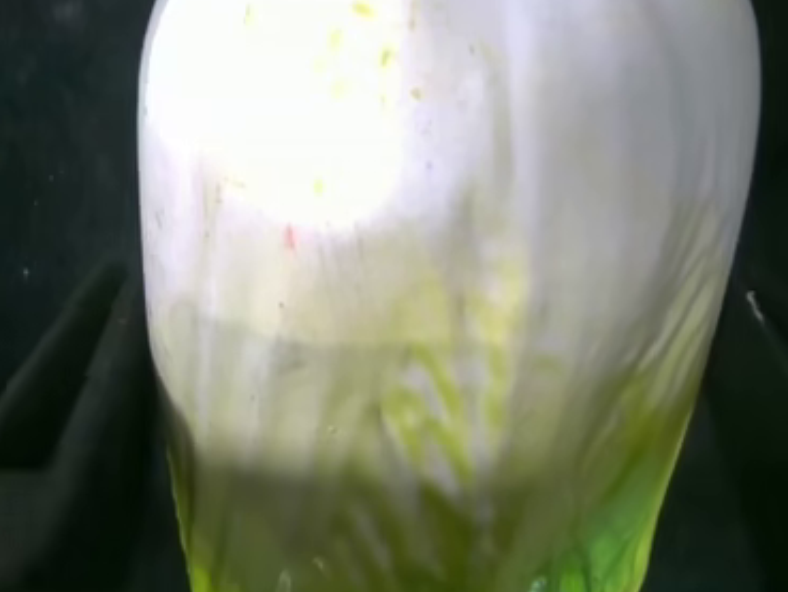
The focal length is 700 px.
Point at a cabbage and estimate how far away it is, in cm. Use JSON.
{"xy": [445, 219], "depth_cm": 7.4}
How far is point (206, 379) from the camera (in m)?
0.084
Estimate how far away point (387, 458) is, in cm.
8.1
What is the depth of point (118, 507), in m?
0.086
